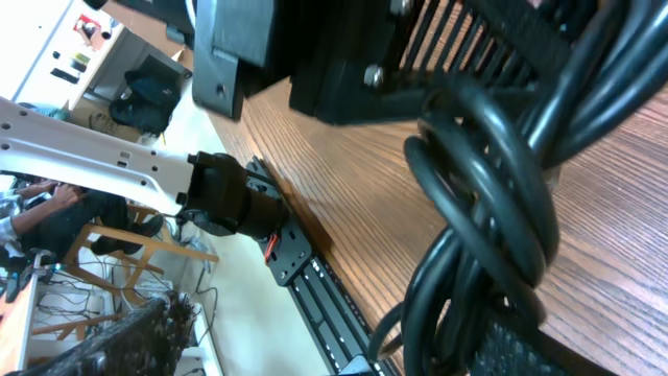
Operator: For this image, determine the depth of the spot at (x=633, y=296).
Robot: That's 24.6 cm.
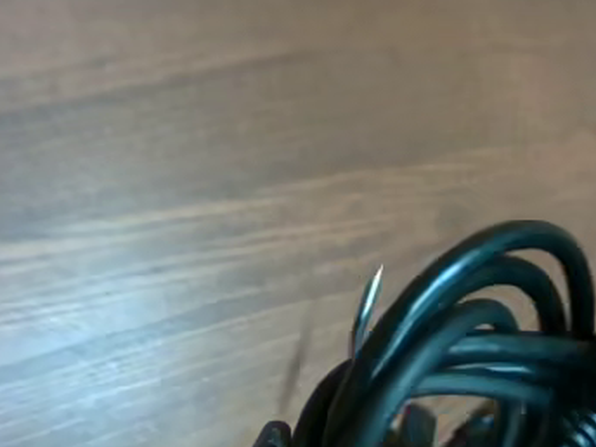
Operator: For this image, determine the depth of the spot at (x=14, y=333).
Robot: That's 32.3 cm.
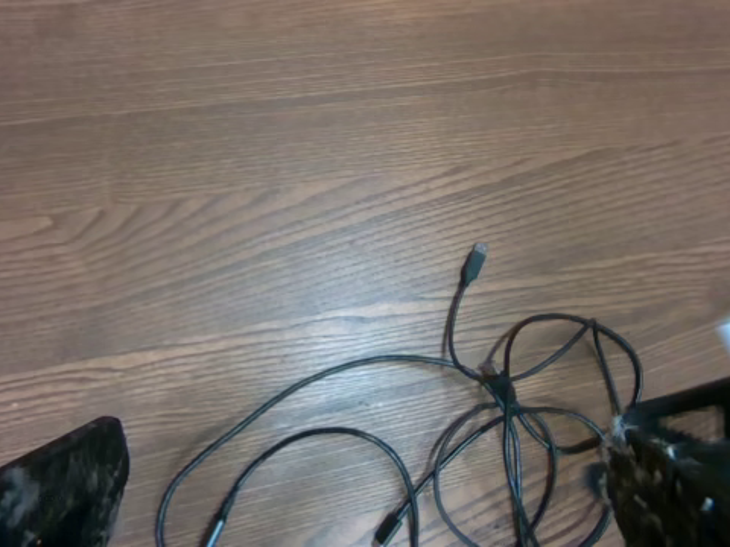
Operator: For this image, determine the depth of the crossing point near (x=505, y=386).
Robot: That's 43.3 cm.
